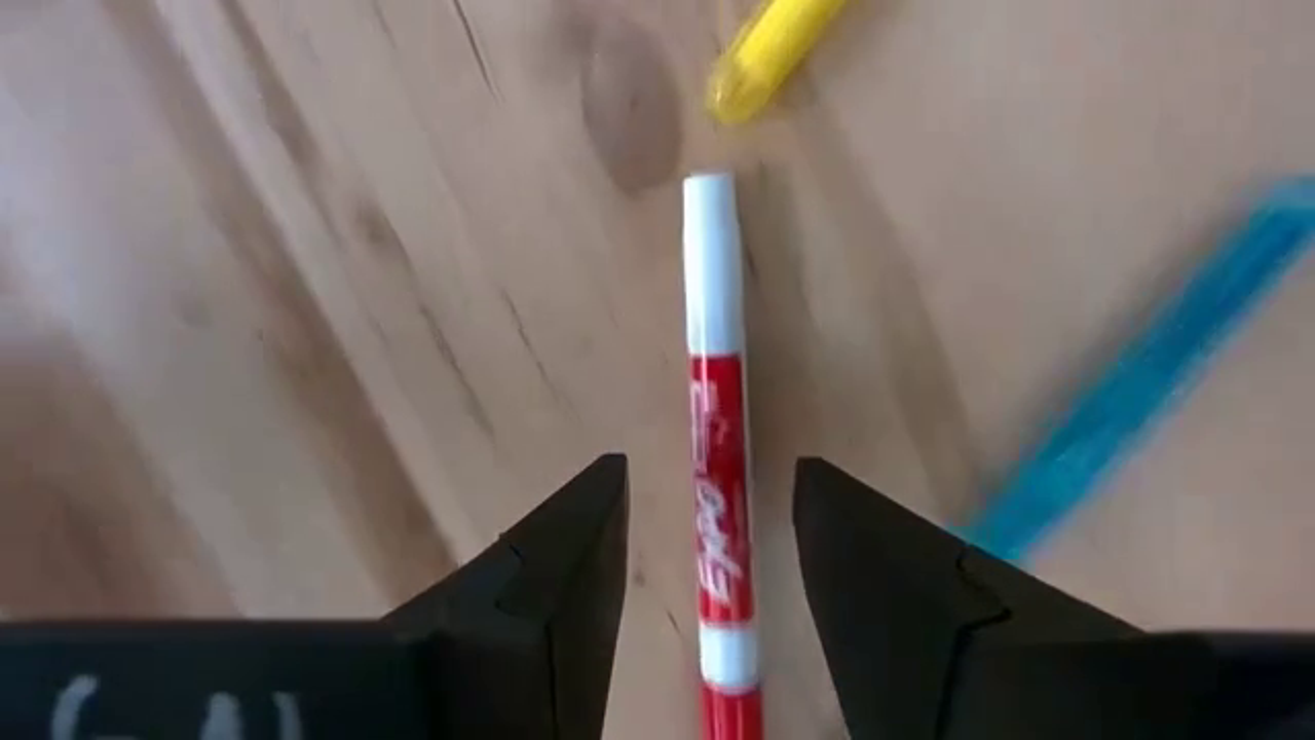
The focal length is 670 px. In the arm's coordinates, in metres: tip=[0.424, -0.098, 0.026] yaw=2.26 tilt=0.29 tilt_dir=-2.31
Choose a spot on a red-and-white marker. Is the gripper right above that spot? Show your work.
Red-and-white marker: at (718, 523)
Spot straight below the gripper: (722, 486)
Gap right in the image ≈ -0.001 m
Gap up in the image ≈ -0.007 m
Image right, in the arm's axes = (cos(yaw), sin(yaw)) = (cos(2.26), sin(2.26)) = (-0.636, 0.772)
Image up, in the arm's axes = (-sin(yaw), cos(yaw)) = (-0.772, -0.636)
Move = gap right · image right + gap up · image up = -0.001 · (-0.636, 0.772) + (-0.007) · (-0.772, -0.636) = (0.006, 0.004) m
Target = tip + move = (0.424, -0.098) + (0.006, 0.004) = (0.430, -0.094) m
Length of the move = √(0.006² + 0.004²) = 0.007 m
Lined up (within 0.02 m)? 0.007 < 0.02, so yes
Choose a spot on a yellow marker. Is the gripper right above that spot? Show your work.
Yellow marker: at (781, 58)
Spot straight below the gripper: (722, 486)
Gap right in the image ≈ 0.010 m
Gap up in the image ≈ 0.070 m
Image right, in the arm's axes = (cos(yaw), sin(yaw)) = (cos(2.26), sin(2.26)) = (-0.636, 0.772)
Image up, in the arm's axes = (-sin(yaw), cos(yaw)) = (-0.772, -0.636)
Move = gap right · image right + gap up · image up = 0.010 · (-0.636, 0.772) + 0.070 · (-0.772, -0.636) = (-0.060, -0.037) m
Target = tip + move = (0.424, -0.098) + (-0.060, -0.037) = (0.364, -0.135) m
Length of the move = √((-0.060)² + (-0.037)²) = 0.070 m
Lined up (within 0.02 m)? 0.070 ≥ 0.02, so no
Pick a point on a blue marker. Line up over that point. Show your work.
Blue marker: at (1120, 420)
Spot straight below the gripper: (722, 486)
Gap right in the image ≈ 0.069 m
Gap up in the image ≈ 0.009 m
Image right, in the arm's axes = (cos(yaw), sin(yaw)) = (cos(2.26), sin(2.26)) = (-0.636, 0.772)
Image up, in the arm's axes = (-sin(yaw), cos(yaw)) = (-0.772, -0.636)
Move = gap right · image right + gap up · image up = 0.069 · (-0.636, 0.772) + 0.009 · (-0.772, -0.636) = (-0.051, 0.048) m
Target = tip + move = (0.424, -0.098) + (-0.051, 0.048) = (0.373, -0.050) m
Length of the move = √((-0.051)² + 0.048²) = 0.070 m
Lined up before moving (within 0.02 m)? 0.070 ≥ 0.02, so no
